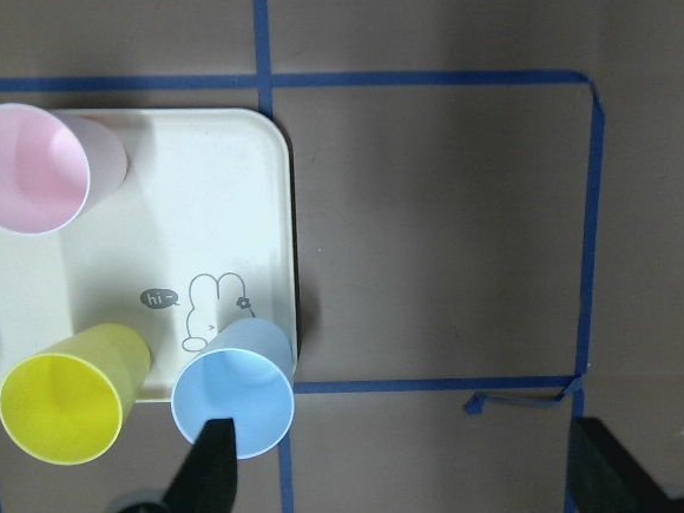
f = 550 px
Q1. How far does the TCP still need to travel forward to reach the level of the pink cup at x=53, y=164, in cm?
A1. Estimated 22.8 centimetres.

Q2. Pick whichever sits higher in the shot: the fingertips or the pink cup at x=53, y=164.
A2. The pink cup at x=53, y=164 is higher in the shot.

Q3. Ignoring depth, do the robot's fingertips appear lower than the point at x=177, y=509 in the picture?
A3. No.

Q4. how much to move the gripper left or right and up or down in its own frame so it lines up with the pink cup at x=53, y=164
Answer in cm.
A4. The sideways and vertical offset from the gripper's axis to the pink cup at x=53, y=164 is 23.0 centimetres to the left and 7.9 centimetres up.

